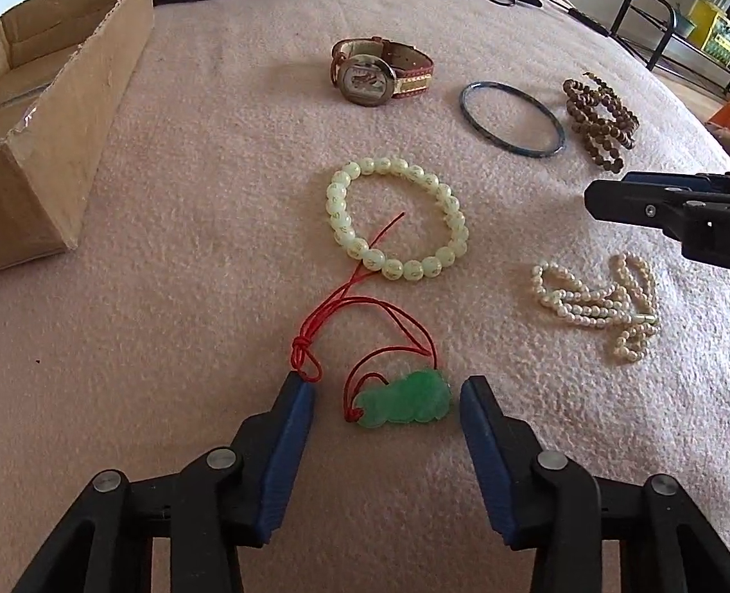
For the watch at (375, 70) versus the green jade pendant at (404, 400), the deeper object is the watch.
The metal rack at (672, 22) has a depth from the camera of 997 mm.
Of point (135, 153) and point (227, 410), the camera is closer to point (227, 410).
